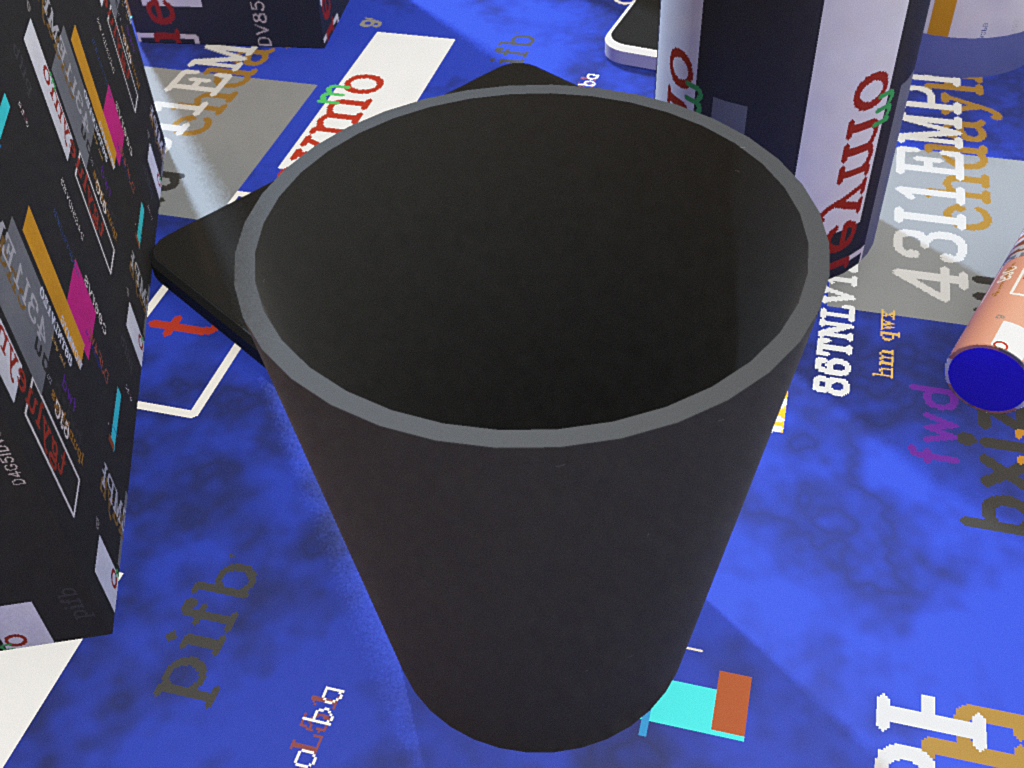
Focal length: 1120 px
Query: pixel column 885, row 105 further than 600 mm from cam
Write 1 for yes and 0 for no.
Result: 0
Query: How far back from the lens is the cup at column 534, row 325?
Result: 228 mm
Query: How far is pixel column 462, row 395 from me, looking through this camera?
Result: 234 mm
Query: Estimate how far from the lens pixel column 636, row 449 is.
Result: 142 mm
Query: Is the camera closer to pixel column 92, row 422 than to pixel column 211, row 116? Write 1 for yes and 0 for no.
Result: 1
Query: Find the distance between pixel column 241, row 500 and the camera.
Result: 266 mm
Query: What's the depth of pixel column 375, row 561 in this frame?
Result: 179 mm
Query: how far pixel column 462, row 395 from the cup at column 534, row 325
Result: 21 mm
